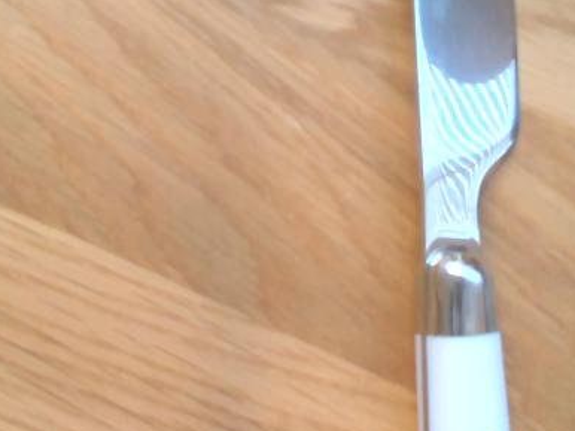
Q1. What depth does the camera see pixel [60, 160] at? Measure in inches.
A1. It's 5.9 in away.

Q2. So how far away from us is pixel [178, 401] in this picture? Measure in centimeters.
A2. Somewhere near 15.4 cm.

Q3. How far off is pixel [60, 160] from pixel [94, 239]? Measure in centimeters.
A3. Just about 1.5 cm.

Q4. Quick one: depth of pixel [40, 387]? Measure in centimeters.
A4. About 15.2 cm.

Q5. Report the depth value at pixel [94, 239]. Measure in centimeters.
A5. It's about 15.2 cm away.

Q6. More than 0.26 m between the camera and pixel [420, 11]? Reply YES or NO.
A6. NO.

